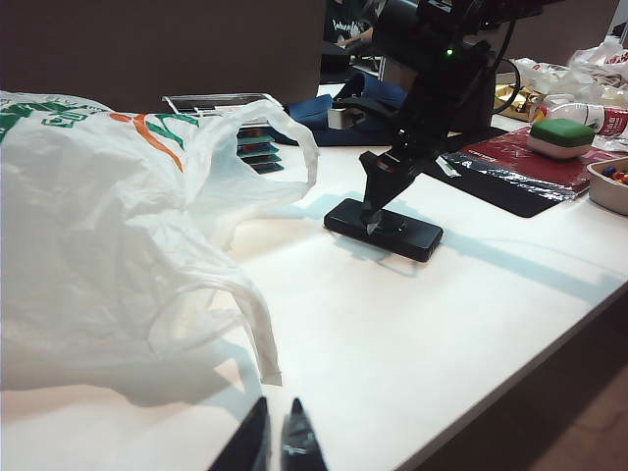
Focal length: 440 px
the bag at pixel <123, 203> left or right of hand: Left.
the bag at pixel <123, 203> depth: 30 cm.
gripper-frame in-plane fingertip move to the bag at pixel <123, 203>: Left: 13 cm, down: 5 cm.
